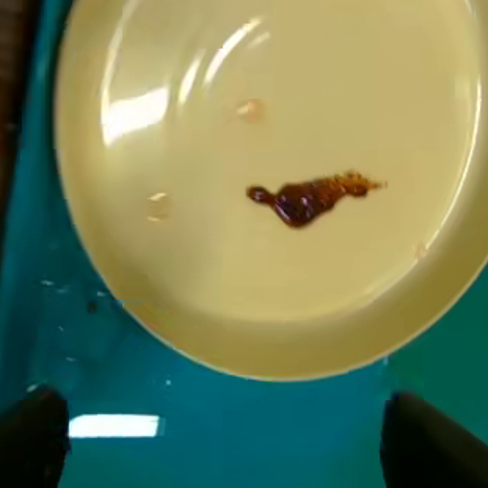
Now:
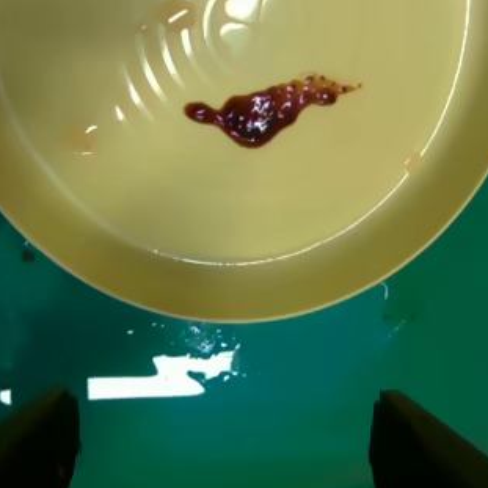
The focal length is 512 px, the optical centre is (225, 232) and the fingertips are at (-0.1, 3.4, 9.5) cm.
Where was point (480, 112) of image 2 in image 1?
[479, 214]
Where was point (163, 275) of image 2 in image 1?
[210, 331]
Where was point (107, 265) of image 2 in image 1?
[165, 315]
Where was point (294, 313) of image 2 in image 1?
[311, 375]
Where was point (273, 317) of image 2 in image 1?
[294, 378]
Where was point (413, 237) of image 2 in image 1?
[419, 316]
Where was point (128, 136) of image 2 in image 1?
[198, 209]
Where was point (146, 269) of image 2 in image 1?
[197, 324]
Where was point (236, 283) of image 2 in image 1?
[267, 342]
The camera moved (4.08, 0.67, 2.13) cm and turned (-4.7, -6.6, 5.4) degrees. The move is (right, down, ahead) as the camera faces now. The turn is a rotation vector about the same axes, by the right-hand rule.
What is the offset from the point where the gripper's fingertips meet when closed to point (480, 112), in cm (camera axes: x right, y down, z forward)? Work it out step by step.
Same point in image 1: (479, 214)
Lens distortion: small
Without the rotation = (479, 214) rotated by (4.7, 6.6, -5.4) degrees = (555, 140)
Shift in x = 555 − 480 = 75 px
Pixels from centre = 555 − 225 = 330 px
Depth = (focal length × move right − pixels from centre × move ahead) / shift = (512 × 4.08 − 330 × 2.13) / 75 = (2088.96 − 702.9) / 75 = 1386.06 / 75 = 18.5 cm
Right of the camera = (x − centre x) × depth / focal length = (480 − 225) × 18.5 / 512 = 9.2 cm
Down from the camera = (y − centre y) × depth / focal length = (112 − 232) × 18.5 / 512 = -4.3 cm
From the fingertips = (right, down, depth) − fingertips = (9.2, -4.3, 18.5) − (-0.1, 3.4, 9.5) = (9.3, -7.7, 9.0) cm
Would closing now pinch that exact spot? no
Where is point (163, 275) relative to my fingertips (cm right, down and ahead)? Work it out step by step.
Same point in image 1: (210, 331)
Lens distortion: small
Without the rotation = (210, 331) rotated by (4.7, 6.6, -5.4) degrees = (276, 287)
Shift in x = 276 − 163 = 113 px
Pixels from centre = 276 − 225 = 51 px
Depth = (focal length × move right − pixels from centre × move ahead) / shift = (512 × 4.08 − 51 × 2.13) / 113 = (2088.96 − 108.63) / 113 = 1980.33 / 113 = 17.5 cm
Right of the camera = (x − centre x) × depth / focal length = (163 − 225) × 17.5 / 512 = -2.1 cm
Down from the camera = (y − centre y) × depth / focal length = (275 − 232) × 17.5 / 512 = 1.5 cm
From the fingertips = (right, down, depth) − fingertips = (-2.1, 1.5, 17.5) − (-0.1, 3.4, 9.5) = (-2.0, -1.9, 8.0) cm
Would closing now pinch that exact spot? no
